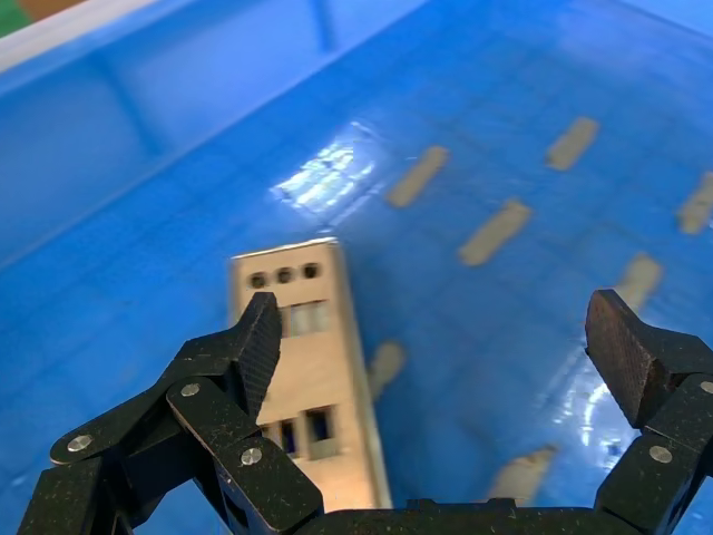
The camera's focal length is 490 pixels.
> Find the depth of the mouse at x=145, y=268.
can't see any mouse
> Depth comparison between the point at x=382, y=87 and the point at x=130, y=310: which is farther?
the point at x=382, y=87
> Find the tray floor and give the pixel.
x=595, y=66
